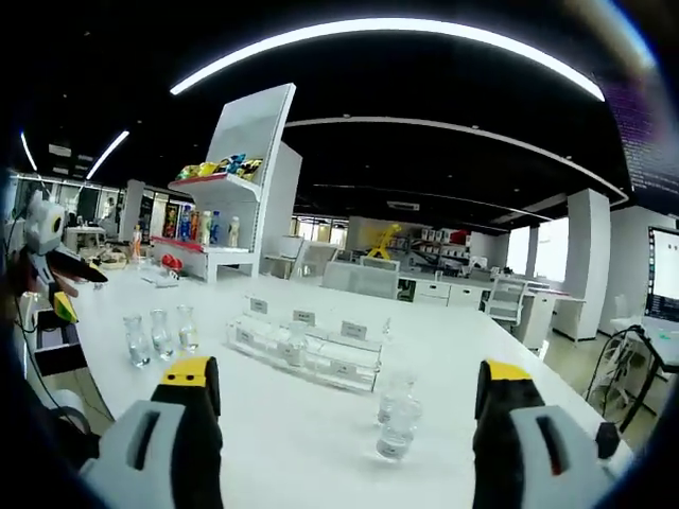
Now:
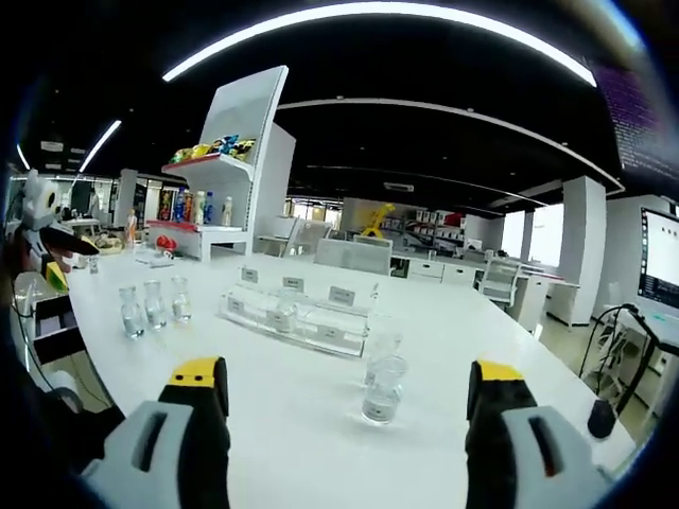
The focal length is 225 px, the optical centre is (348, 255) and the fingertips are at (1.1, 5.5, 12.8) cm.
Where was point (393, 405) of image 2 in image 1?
[407, 444]
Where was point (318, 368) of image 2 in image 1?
[330, 404]
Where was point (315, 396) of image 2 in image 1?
[329, 433]
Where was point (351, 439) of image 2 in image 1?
[364, 475]
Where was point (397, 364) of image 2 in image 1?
[413, 406]
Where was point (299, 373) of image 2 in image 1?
[312, 409]
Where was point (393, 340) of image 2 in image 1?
[406, 381]
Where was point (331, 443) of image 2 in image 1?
[346, 480]
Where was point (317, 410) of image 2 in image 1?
[331, 448]
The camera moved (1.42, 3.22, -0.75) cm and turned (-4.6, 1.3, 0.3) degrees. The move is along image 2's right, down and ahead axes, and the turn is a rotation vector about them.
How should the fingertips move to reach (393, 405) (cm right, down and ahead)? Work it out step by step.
Same point in image 1: (407, 444)
Lens distortion: too large to triangulate
Depth by eye ≈ 21.4 cm
Right of the camera ≈ 5.1 cm
Down from the camera ≈ 17.4 cm
From the fingertips = (right, down, depth) - fingertips = (5.1, 17.4, 21.4) - (1.1, 5.5, 12.8) = (4.0, 11.9, 8.6) cm
Between the fingers? no
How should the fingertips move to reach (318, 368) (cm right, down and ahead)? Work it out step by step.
Same point in image 1: (330, 404)
Lens distortion: too large to triangulate
Depth by eye ≈ 33.6 cm
Right of the camera ≈ -5.0 cm
Down from the camera ≈ 18.7 cm
From the fingertips = (right, down, depth) - fingertips = (-5.0, 18.7, 33.6) - (1.1, 5.5, 12.8) = (-6.1, 13.2, 20.8) cm
Between the fingers? no
